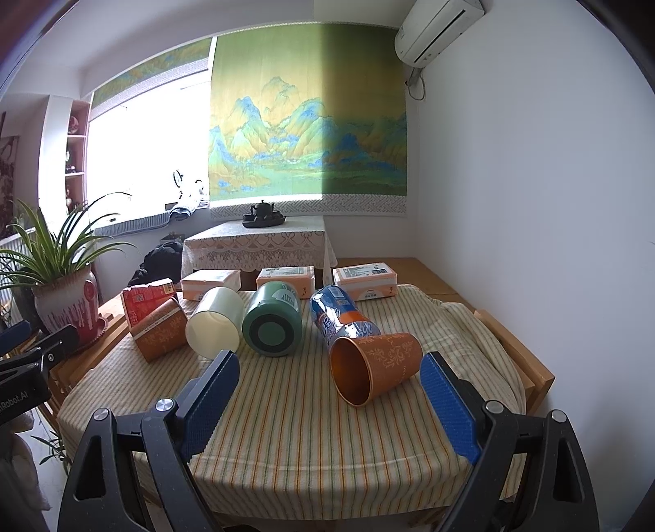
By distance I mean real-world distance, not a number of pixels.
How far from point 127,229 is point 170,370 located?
221.6 centimetres

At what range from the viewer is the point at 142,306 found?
1.050 ft

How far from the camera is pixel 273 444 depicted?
0.20 meters

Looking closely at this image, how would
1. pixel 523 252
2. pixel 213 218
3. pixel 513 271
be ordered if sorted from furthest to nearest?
pixel 213 218
pixel 513 271
pixel 523 252

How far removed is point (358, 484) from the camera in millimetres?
160

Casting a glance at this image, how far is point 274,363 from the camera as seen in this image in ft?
1.04

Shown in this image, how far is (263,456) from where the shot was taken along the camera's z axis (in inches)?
7.27

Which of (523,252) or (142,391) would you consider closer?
(142,391)

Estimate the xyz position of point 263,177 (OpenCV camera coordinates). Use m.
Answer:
(-0.475, -0.767, 1.683)

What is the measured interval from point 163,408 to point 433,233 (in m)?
1.73

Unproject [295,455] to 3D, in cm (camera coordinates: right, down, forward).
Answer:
(-3.1, 15.5, 18.8)

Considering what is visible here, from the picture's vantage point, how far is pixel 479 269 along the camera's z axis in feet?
3.54

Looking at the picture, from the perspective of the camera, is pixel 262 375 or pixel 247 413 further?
pixel 262 375

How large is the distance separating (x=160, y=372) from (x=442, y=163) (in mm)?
1653

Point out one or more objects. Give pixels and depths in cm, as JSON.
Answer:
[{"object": "striped cloth", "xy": [295, 413], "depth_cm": 23.8}, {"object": "copper cup", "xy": [375, 366], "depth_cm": 22.3}, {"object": "blue can", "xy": [334, 313], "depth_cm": 32.0}]

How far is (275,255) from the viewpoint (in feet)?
3.81

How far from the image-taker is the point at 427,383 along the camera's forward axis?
9.8cm

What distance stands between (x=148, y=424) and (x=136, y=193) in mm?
3264
